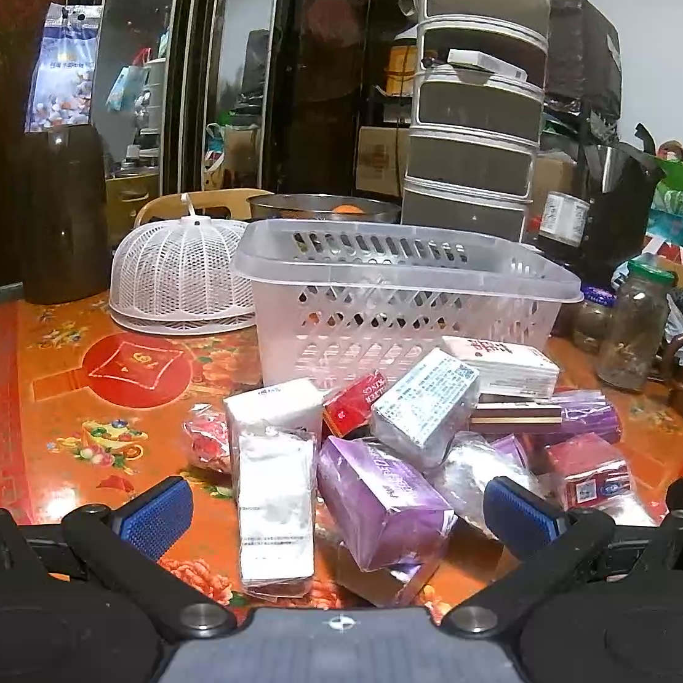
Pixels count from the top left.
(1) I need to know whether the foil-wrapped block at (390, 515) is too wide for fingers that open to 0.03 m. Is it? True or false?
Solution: True.
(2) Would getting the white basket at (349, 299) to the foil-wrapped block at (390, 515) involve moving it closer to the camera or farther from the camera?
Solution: Closer.
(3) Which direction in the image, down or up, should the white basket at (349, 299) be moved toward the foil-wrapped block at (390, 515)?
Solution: Down.
